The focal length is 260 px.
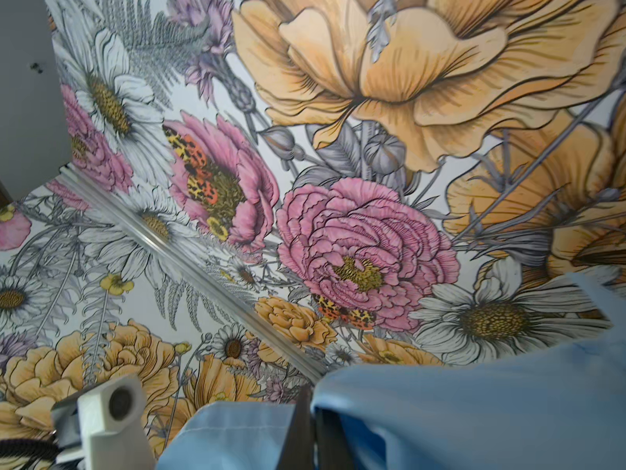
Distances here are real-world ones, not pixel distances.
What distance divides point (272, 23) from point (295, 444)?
34.9cm

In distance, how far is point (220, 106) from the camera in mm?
394

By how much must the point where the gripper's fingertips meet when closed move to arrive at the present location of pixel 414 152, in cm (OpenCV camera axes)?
(11.8, -14.4, 21.7)

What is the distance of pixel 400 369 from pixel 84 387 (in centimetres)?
78.7

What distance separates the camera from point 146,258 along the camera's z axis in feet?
2.455

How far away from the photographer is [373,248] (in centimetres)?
43.5

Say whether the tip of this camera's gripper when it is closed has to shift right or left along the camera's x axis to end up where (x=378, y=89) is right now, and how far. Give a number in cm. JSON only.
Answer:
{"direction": "right", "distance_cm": 7.0}

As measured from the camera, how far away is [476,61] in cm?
23.6

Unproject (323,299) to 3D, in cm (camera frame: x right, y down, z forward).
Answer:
(2.5, 14.2, 60.9)

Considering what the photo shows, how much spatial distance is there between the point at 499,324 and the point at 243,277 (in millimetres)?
582

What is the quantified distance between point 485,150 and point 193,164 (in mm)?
469

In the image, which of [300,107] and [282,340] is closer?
[300,107]

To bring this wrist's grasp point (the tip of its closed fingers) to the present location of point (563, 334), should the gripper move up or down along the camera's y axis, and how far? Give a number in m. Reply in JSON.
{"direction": "down", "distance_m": 0.079}

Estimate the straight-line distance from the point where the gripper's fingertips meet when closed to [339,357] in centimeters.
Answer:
75.8

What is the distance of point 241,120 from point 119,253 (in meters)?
0.569

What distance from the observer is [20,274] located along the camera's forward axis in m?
0.596

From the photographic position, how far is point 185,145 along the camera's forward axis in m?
0.483

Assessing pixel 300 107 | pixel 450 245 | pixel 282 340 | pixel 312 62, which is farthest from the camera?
pixel 282 340

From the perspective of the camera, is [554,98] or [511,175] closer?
[554,98]

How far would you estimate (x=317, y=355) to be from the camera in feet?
2.776

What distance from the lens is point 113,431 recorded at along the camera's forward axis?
0.568 ft

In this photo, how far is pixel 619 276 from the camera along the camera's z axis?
0.943 ft

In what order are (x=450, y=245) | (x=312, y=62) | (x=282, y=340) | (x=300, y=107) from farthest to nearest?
(x=282, y=340) → (x=450, y=245) → (x=300, y=107) → (x=312, y=62)

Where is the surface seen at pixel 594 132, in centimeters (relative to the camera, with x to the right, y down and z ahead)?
(24.2, -8.2, 22.9)

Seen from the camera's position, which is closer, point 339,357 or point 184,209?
point 184,209

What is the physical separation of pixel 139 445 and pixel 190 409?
1.957 ft

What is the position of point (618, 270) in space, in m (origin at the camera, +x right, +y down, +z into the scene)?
(0.336, 0.036, 0.284)
